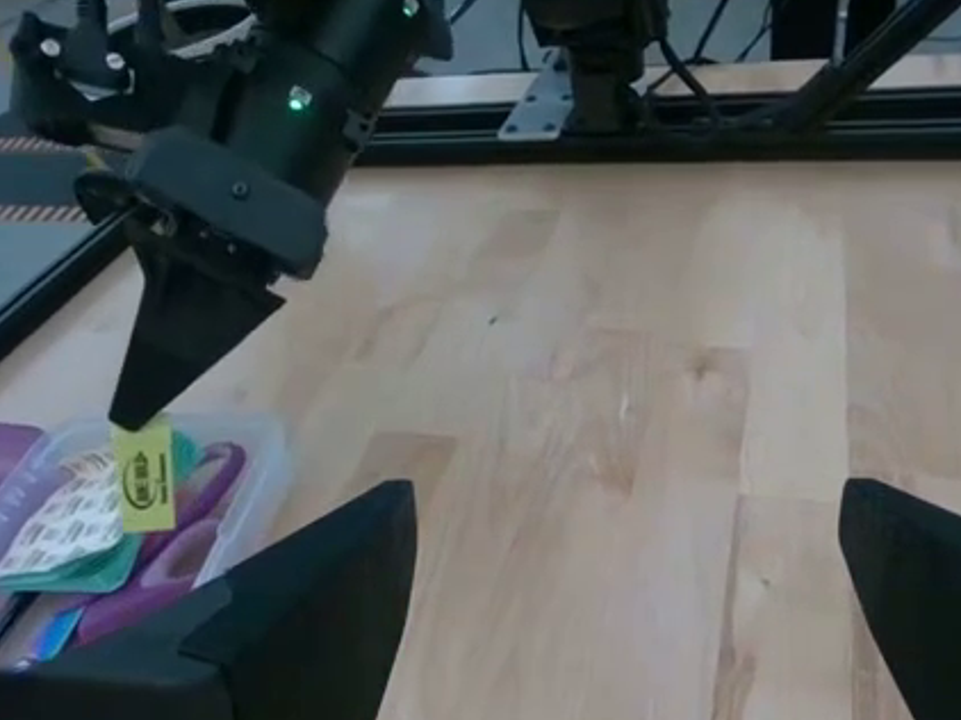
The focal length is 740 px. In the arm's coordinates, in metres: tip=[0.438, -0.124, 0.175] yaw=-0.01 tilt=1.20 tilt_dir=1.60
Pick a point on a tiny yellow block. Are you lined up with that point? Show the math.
Tiny yellow block: pixel (144, 472)
Where the gripper would land, going straight down: below the picture
Gap right in the picture ≈ -0.195 m
Gap up in the picture ≈ 0.132 m
Picture right, in the arm's axes = (cos(yaw), sin(yaw)) = (cos(-0.01), sin(-0.01)) = (1.000, -0.010)
Picture up, in the arm's axes = (-sin(yaw), cos(yaw)) = (0.010, 1.000)
Move = gap right × picture right + gap up × picture up = -0.195 × (1.000, -0.010) + 0.132 × (0.010, 1.000) = (-0.194, 0.134) m
Target = tip + move = (0.438, -0.124) + (-0.194, 0.134) = (0.244, 0.010) m
Distance to move = √((-0.194)² + 0.134²) = 0.236 m
Lined up (within 0.02 m)? 0.236 ≥ 0.02, so no
